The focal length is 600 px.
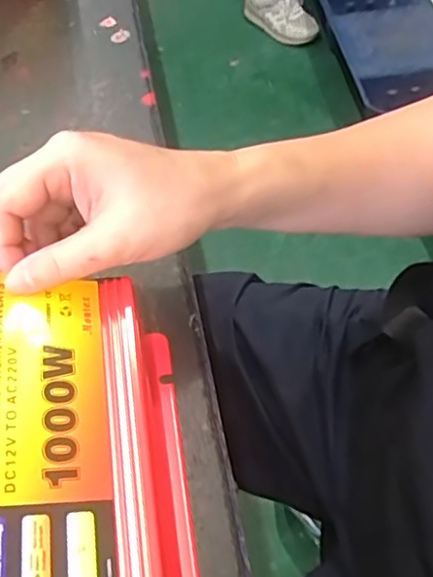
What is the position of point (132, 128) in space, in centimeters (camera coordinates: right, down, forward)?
(-6.6, -12.0, 44.6)

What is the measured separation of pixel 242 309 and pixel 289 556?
586mm

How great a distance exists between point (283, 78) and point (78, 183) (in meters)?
1.347

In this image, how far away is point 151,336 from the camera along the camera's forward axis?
359 mm

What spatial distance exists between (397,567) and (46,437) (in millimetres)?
234

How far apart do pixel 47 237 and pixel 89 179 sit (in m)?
0.058

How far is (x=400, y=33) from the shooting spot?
55.03 inches

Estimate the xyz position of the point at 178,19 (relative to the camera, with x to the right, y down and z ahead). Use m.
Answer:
(-0.114, -0.717, 1.599)

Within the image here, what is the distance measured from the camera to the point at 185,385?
0.345 metres

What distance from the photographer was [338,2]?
1455 millimetres

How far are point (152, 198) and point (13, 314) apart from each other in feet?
0.280

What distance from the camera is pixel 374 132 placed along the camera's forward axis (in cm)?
37.0

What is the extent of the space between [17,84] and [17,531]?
0.361 metres

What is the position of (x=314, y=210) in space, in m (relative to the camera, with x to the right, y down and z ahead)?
(0.050, -0.043, 0.341)

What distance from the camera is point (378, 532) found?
0.392m

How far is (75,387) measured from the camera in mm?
268

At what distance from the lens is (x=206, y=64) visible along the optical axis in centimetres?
152.1

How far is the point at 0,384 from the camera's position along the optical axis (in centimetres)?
25.8
